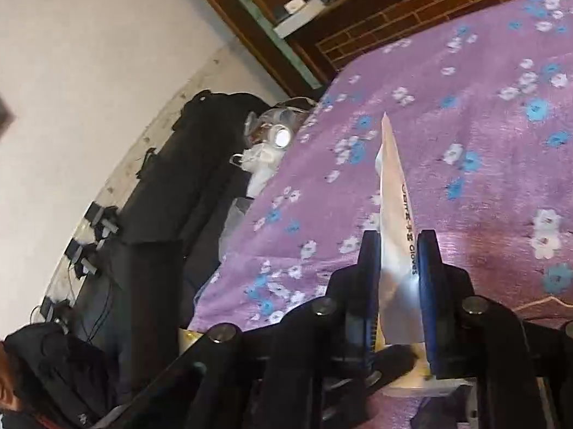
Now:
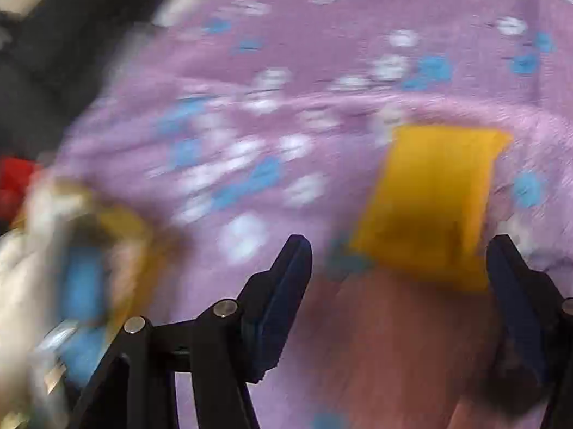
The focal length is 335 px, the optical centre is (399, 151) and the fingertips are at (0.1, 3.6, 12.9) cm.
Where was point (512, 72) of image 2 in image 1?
[447, 199]
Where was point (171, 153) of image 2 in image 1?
[258, 308]
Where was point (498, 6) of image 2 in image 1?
[446, 137]
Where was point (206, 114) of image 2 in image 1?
[272, 283]
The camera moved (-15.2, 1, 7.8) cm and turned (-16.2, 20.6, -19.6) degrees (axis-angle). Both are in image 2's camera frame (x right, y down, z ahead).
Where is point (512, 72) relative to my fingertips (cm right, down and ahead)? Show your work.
Match in image 1: (447, 199)
Lens distortion: small
With the camera's turn undone = (447, 199) rotated by (16.2, -20.6, 19.6) degrees = (324, 97)
Disparity in x = 324 − 512 = -188 px
Pixels from centre = 324 − 399 = -75 px
Depth = (focal length × move right − pixels from centre × move ahead) / disparity = (335 × (-15.2) − (-75) × 7.8) / (-188) = (-5092 − (-585)) / (-188) = -4507 / (-188) = 24.0 cm
Right of the camera ≈ 8.6 cm
Down from the camera ≈ -6.1 cm
Offset = (right, down, depth) − fingertips = (8.6, -6.1, 24.0) − (0.1, 3.6, 12.9) = (8.5, -9.7, 11.1) cm
Is that point where the fingertips would close? no
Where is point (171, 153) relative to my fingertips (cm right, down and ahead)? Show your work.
Match in image 1: (258, 308)
Lens distortion: too large to triangulate
Depth ≈ 20.6 cm
Right of the camera ≈ -16.9 cm
Down from the camera ≈ 0.1 cm
Offset = (right, down, depth) − fingertips = (-16.9, 0.1, 20.6) − (0.1, 3.6, 12.9) = (-17.0, -3.5, 7.7) cm
Is that point where the fingertips would close? no
